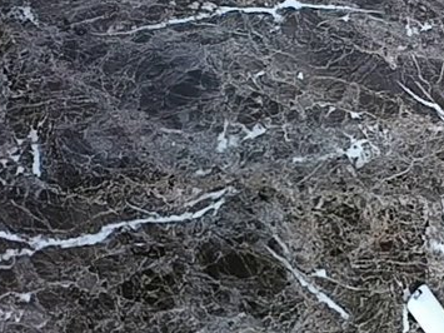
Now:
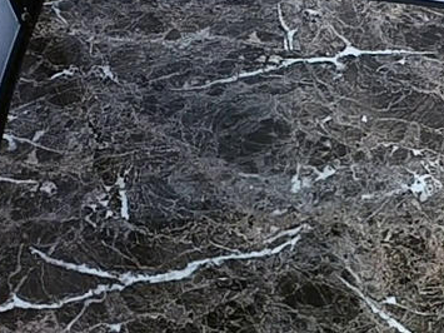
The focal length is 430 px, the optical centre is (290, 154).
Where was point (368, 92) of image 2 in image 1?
[306, 47]
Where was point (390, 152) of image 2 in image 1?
[326, 113]
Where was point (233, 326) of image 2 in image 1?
[150, 297]
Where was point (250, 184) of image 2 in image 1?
[173, 141]
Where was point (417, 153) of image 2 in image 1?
[355, 116]
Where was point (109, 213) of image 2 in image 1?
[20, 169]
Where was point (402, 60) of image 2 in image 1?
[345, 17]
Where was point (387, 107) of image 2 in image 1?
[325, 64]
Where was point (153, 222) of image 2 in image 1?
[66, 179]
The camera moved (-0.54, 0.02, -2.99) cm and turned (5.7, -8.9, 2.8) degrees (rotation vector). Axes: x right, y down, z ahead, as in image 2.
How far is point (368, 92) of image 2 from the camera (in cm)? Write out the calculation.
Same point in image 1: (306, 47)
Lens distortion: small
With the camera's turn undone = (306, 47) rotated by (-5.7, 8.9, -2.8) degrees = (369, 88)
Parallax in y = 88 - 92 = -4 px, too small to triangulate
Depth by eye: about 42.7 cm
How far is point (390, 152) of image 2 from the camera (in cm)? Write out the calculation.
Same point in image 1: (326, 113)
Lens distortion: small
With the camera's turn undone = (326, 113) rotated by (-5.7, 8.9, -2.8) degrees = (393, 152)
Parallax in x = 393 - 390 = 3 px, too small to triangulate
Depth by eye: about 39.9 cm
